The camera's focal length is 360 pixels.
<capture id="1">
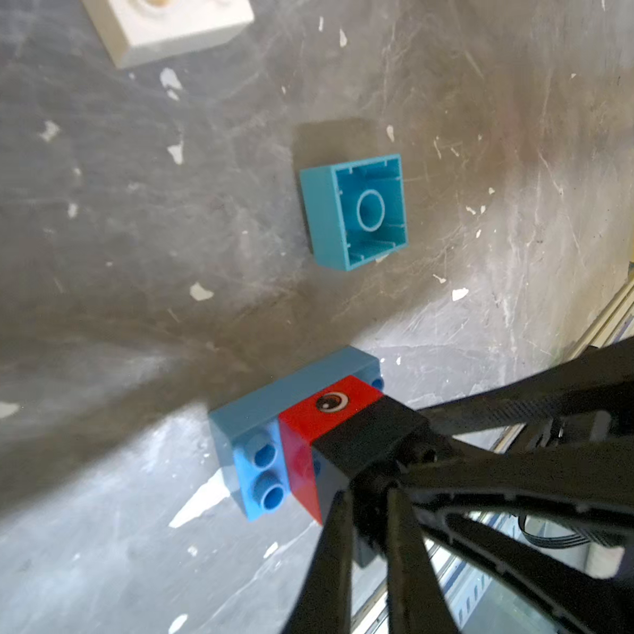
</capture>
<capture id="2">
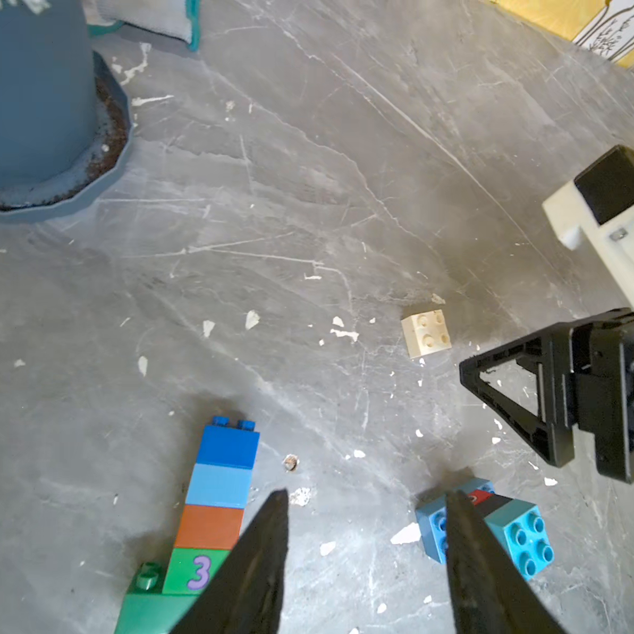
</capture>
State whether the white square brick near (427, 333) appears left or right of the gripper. right
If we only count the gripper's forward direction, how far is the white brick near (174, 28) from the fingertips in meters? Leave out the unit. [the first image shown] 0.03
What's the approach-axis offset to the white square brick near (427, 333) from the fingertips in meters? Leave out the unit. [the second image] 0.19
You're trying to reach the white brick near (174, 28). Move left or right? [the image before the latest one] left
